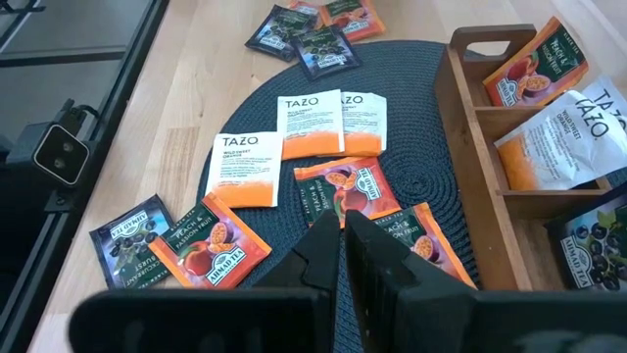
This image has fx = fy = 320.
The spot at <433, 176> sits 28 centimeters from the camera.
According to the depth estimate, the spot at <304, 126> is 31 centimeters from the camera.
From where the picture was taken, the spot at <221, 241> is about 25 centimeters away.
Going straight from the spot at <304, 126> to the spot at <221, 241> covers 13 centimeters.
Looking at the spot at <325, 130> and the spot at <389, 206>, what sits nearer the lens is the spot at <389, 206>.
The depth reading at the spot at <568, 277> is 22 centimeters.
